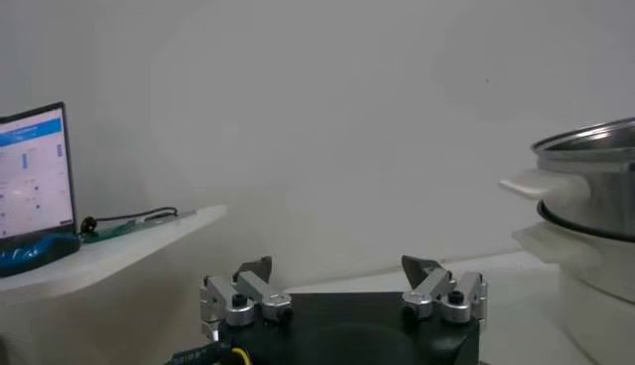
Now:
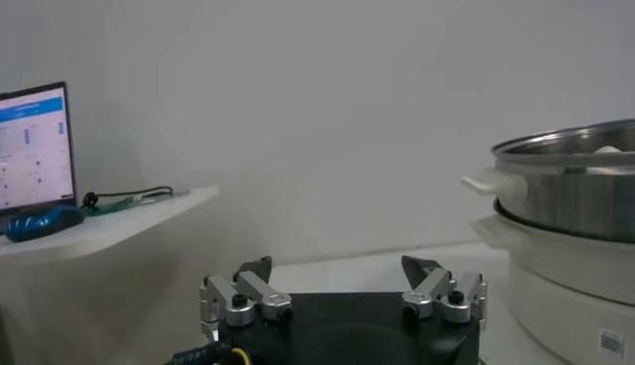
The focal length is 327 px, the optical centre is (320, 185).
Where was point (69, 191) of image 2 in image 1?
[69, 217]
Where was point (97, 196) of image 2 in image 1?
[96, 221]
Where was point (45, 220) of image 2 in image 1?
[34, 251]
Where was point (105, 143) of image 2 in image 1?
[107, 164]
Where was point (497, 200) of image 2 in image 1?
[542, 205]
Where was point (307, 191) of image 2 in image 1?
[320, 206]
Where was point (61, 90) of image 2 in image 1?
[58, 111]
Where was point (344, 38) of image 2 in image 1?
[353, 42]
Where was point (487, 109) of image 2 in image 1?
[510, 109]
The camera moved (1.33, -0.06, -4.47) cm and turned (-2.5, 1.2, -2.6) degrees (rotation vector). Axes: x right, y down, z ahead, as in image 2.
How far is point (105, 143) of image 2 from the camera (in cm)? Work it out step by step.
Match in image 1: (107, 164)
Lens distortion: small
Corrected for the turn = (107, 164) rotated by (2.5, -1.2, 2.6) degrees = (98, 139)
Shift in x = 98 − 105 = -7 px, too small to triangulate
Depth ≈ 77.3 cm
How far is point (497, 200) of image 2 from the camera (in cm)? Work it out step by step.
Match in image 1: (542, 205)
Lens distortion: small
Corrected for the turn = (542, 205) rotated by (2.5, -1.2, 2.6) degrees = (531, 200)
Shift in x = 531 − 497 = 34 px
Pixels from centre = 531 − 320 = 211 px
Depth = (focal length × move right − pixels from centre × move ahead) ÷ shift = (327 × 1.33 − 211 × (-4.47)) ÷ 34 = (434.91 − (-943.17)) ÷ 34 = 1378.08 ÷ 34 = 40.5 cm
